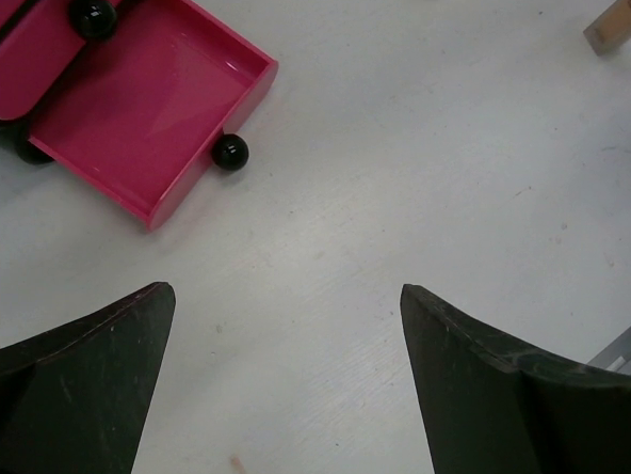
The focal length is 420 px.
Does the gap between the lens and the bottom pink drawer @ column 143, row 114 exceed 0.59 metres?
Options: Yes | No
No
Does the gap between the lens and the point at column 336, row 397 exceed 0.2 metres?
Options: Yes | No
Yes
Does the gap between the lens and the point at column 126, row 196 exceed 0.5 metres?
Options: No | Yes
No
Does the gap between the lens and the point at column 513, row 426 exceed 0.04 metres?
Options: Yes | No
Yes
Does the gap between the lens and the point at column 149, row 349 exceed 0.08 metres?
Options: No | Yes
Yes
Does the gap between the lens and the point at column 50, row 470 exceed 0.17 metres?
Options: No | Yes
No
